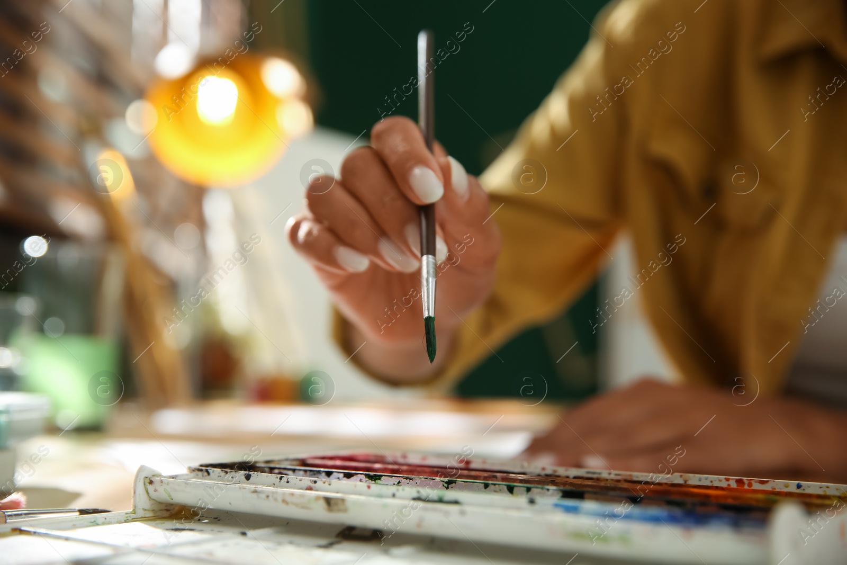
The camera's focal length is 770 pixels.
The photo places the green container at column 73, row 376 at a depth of 54.4 cm.
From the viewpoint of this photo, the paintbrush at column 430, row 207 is 31.5 cm away.
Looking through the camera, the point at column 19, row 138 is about 70.9 cm away.
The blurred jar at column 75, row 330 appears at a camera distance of 58.4 cm.
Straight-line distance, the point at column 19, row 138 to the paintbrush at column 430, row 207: 55.4 cm.
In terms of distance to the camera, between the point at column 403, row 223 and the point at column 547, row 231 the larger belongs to the point at column 547, row 231.
